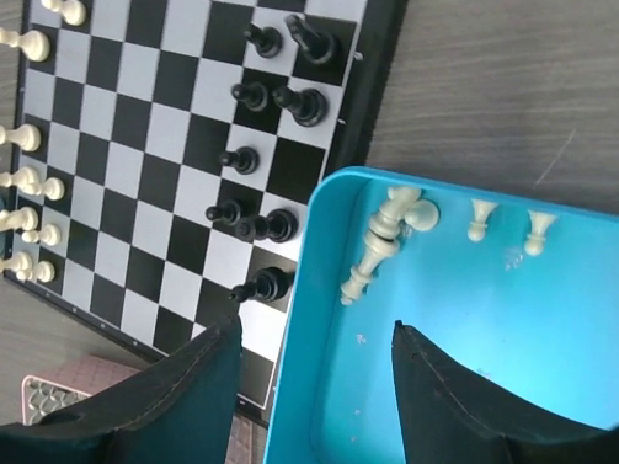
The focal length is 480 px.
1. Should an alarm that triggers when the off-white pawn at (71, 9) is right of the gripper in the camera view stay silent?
yes
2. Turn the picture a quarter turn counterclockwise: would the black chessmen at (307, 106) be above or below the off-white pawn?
above
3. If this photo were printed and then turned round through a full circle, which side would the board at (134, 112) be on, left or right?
left
